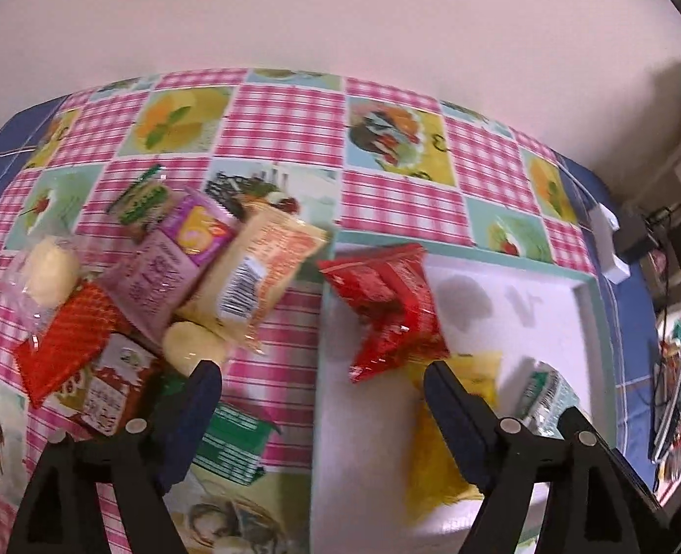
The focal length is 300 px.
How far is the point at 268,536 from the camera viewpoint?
5.32 inches

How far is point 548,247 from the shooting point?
284 mm

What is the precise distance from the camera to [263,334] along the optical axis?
0.635 feet

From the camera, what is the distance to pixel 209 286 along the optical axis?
0.17 meters

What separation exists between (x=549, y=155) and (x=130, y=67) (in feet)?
2.12

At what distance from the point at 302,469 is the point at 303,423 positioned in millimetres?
31

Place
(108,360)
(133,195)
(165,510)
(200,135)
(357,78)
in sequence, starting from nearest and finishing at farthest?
1. (165,510)
2. (108,360)
3. (133,195)
4. (200,135)
5. (357,78)

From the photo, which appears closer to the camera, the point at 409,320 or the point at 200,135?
the point at 409,320

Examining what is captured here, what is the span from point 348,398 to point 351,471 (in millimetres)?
49

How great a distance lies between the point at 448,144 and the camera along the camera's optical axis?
310 mm

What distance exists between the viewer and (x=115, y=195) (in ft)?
0.72

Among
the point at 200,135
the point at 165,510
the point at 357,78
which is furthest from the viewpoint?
the point at 357,78

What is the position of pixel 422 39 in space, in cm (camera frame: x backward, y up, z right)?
(-27.7, 29.3, 10.7)

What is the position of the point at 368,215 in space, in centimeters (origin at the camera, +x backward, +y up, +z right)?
(-25.1, 5.1, 2.4)

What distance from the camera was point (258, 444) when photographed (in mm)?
141

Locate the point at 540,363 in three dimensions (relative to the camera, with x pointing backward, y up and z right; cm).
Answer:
(-21.5, -7.4, 17.7)

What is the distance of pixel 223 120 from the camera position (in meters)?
0.27

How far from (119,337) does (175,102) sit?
27.8cm

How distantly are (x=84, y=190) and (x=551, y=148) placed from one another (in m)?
0.67

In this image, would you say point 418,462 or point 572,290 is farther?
point 572,290

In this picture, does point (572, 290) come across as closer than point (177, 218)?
No

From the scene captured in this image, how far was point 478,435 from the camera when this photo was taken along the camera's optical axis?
7.0 centimetres

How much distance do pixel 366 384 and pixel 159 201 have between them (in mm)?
205
